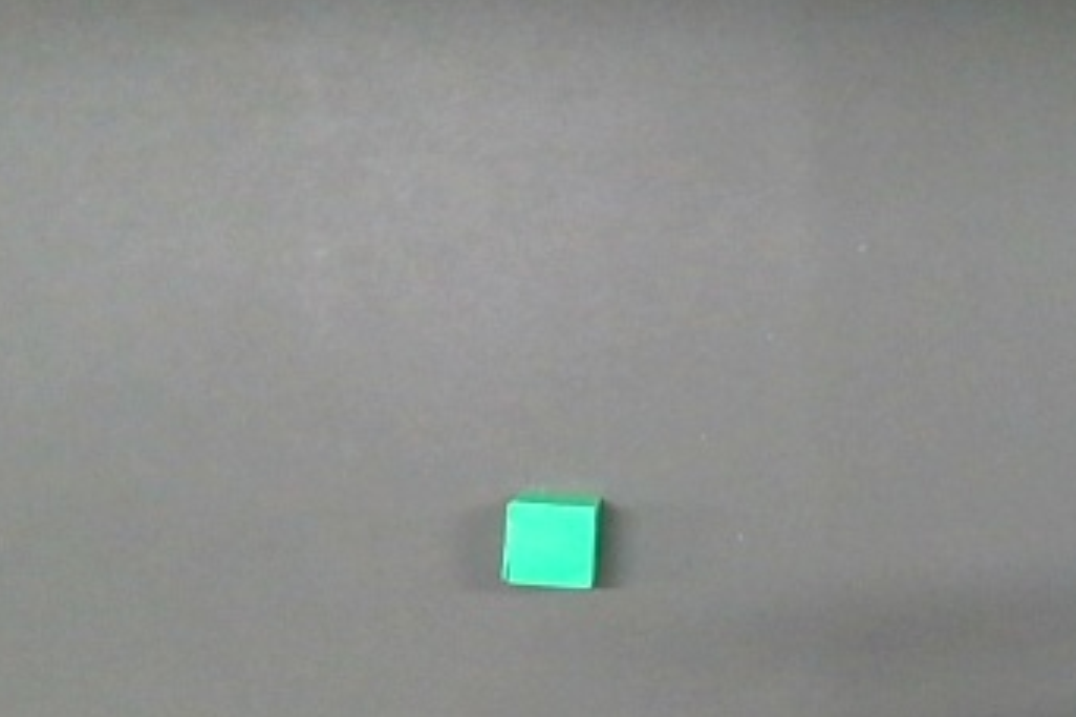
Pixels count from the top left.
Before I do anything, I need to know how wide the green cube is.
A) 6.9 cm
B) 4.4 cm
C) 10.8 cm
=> B
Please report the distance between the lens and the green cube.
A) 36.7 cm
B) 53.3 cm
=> B
